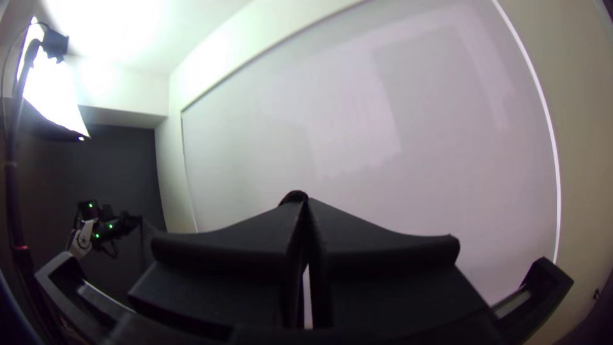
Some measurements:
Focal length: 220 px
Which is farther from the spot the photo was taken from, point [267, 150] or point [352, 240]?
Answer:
Point [267, 150]
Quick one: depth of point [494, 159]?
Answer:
About 52.7cm
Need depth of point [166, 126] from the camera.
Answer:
About 148.9cm
